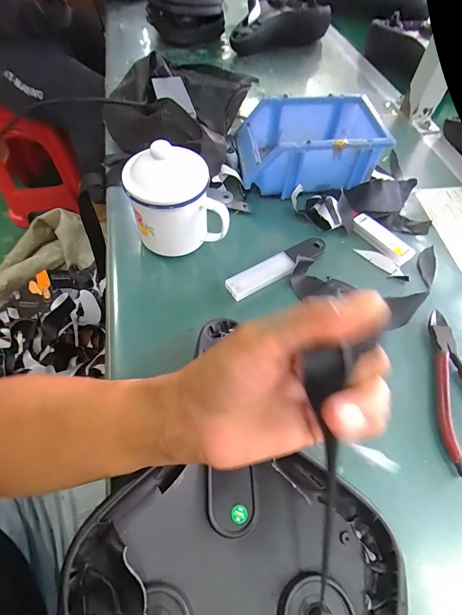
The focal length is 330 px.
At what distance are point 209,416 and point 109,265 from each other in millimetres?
258

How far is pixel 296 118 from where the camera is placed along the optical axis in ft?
1.559

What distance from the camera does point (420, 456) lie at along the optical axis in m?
0.276

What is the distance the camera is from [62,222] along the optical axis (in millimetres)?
787

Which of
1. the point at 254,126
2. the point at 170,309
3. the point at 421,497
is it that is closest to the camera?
the point at 421,497

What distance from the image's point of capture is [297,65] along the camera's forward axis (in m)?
0.783

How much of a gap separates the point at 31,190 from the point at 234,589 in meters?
1.562

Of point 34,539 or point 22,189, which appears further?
point 22,189

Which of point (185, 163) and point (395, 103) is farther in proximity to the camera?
point (395, 103)

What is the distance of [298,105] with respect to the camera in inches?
18.16

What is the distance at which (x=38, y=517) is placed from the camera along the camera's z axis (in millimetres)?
360

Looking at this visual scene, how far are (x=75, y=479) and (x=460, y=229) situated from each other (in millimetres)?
498

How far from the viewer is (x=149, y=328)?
386 millimetres

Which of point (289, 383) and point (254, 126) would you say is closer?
point (289, 383)

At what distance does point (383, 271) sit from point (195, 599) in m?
0.348

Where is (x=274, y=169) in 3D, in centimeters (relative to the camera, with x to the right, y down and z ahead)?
(5.5, -17.3, 41.3)

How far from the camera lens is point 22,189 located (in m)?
1.346

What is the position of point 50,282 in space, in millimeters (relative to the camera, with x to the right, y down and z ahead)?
(-381, -54, 692)

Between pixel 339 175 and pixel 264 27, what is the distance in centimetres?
50.8

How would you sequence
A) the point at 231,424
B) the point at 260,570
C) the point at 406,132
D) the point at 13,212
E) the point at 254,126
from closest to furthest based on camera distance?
the point at 231,424
the point at 260,570
the point at 254,126
the point at 406,132
the point at 13,212

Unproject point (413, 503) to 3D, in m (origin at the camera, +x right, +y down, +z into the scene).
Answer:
(0.143, 0.154, 0.259)

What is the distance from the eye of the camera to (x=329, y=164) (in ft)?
1.380

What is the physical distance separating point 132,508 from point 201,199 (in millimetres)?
268
